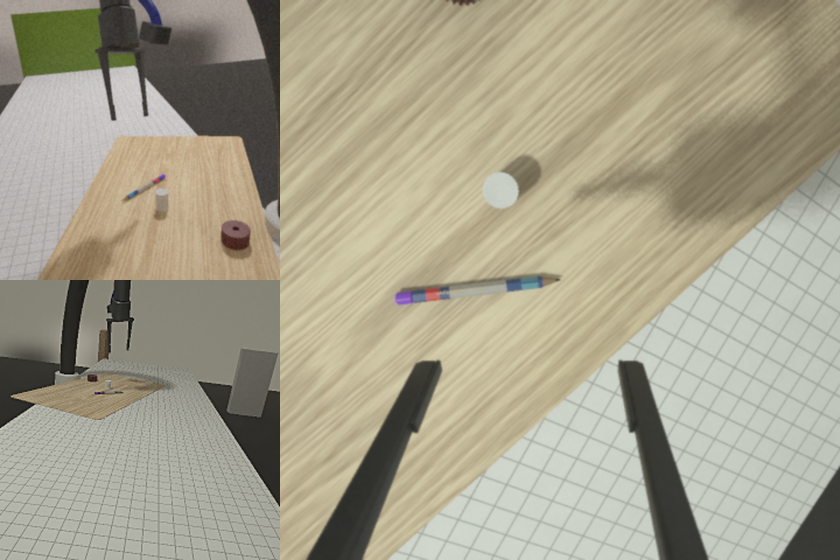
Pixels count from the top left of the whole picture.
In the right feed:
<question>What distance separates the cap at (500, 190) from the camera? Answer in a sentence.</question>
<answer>The camera sees the cap at (500, 190) at a depth of 21.7 cm.</answer>
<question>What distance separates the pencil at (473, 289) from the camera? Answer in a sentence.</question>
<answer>The camera sees the pencil at (473, 289) at a depth of 24.8 cm.</answer>
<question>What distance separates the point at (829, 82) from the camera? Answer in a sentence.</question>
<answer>The camera sees the point at (829, 82) at a depth of 26.8 cm.</answer>
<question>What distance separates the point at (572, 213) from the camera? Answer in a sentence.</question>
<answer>The camera sees the point at (572, 213) at a depth of 25.7 cm.</answer>
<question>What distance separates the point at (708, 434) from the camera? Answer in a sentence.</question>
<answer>The camera sees the point at (708, 434) at a depth of 31.2 cm.</answer>
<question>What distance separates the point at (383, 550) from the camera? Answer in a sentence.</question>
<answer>The camera sees the point at (383, 550) at a depth of 28.2 cm.</answer>
